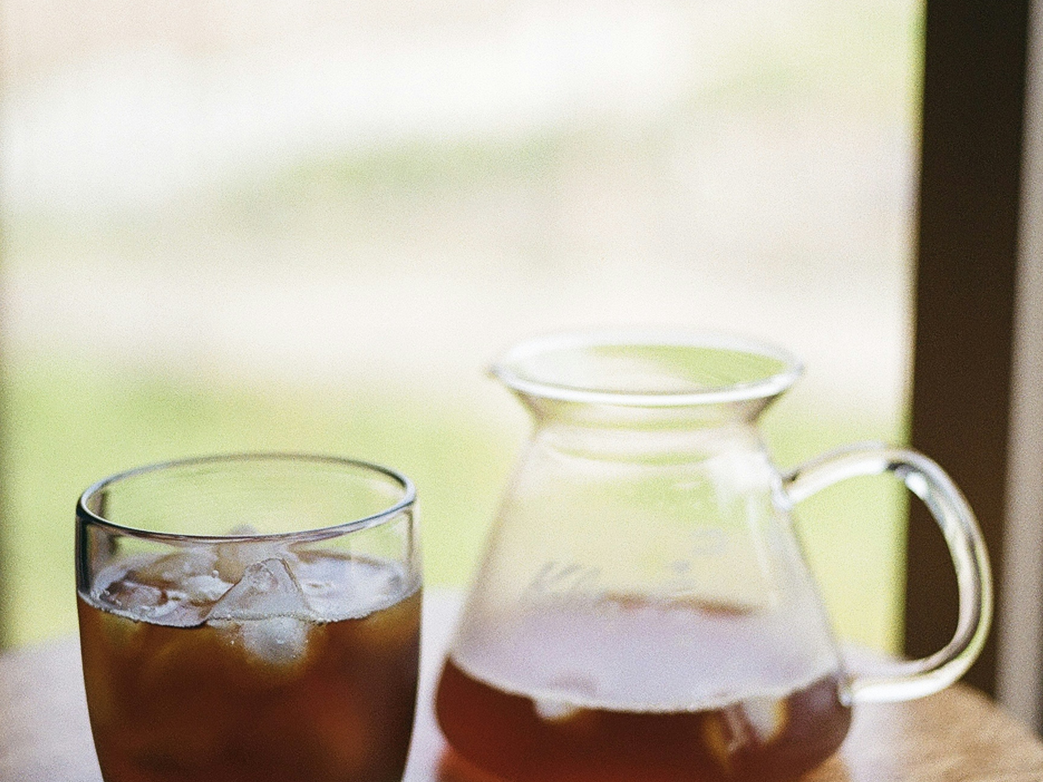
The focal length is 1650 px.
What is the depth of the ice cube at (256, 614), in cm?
56.0
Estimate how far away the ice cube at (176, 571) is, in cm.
57.4
